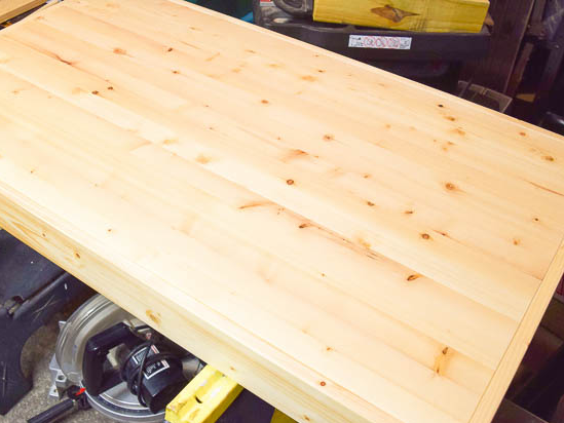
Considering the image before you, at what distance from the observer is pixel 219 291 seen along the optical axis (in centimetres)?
67

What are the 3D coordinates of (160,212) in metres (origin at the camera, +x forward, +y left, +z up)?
(0.75, 0.17, 0.00)

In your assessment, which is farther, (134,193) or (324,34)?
(324,34)

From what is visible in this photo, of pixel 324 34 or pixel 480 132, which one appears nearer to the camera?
pixel 480 132

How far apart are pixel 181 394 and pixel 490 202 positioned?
20.0 inches

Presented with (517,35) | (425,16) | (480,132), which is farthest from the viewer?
(517,35)

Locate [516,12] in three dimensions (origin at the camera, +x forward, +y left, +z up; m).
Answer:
(2.08, -0.83, 0.71)

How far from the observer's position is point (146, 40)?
42.9 inches

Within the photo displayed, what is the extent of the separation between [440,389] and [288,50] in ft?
2.42

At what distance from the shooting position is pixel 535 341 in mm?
1686

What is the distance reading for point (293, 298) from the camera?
67 centimetres

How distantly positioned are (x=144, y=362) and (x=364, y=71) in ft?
2.30

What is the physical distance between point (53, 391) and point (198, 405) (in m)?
0.94

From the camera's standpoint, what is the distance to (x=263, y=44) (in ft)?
3.69

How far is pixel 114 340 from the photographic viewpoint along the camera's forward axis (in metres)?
1.16

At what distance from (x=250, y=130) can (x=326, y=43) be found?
24.5 inches

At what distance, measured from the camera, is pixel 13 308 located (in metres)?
1.35

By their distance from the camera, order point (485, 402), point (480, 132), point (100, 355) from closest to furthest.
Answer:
point (485, 402)
point (480, 132)
point (100, 355)

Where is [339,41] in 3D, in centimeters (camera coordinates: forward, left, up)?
(142, -14, 42)

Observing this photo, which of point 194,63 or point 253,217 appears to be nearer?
point 253,217

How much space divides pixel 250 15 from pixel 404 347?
7.81ft

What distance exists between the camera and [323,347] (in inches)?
24.5

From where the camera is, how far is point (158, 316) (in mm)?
708
